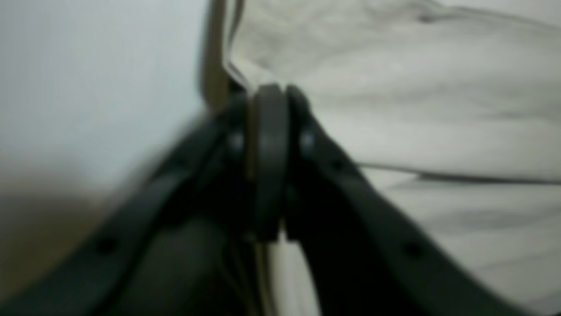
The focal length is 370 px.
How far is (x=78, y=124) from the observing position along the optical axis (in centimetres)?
10.2

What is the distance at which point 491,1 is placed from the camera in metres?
0.146

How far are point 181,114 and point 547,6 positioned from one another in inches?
6.32

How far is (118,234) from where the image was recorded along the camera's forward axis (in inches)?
2.60

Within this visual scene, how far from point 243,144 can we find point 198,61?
0.101 feet

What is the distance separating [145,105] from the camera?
10.8 cm

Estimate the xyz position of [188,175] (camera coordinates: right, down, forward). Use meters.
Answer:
(-0.021, 0.004, 0.084)

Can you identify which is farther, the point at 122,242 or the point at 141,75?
the point at 141,75

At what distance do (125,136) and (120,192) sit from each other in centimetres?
1.9

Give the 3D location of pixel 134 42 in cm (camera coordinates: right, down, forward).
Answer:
(-4.2, -3.3, 10.0)

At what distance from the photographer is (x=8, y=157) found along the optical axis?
9.8 centimetres

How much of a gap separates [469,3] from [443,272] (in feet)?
0.396

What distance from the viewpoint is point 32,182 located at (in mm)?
104

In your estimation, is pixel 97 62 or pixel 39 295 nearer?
pixel 39 295

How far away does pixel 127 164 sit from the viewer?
113 mm

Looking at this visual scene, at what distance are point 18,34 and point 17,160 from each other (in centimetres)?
3.5

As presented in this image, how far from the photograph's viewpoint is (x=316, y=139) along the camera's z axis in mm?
98

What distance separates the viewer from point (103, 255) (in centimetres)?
6.2

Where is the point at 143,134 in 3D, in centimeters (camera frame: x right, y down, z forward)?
(-4.3, -0.7, 11.1)

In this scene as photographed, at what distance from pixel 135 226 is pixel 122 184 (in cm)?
5.2
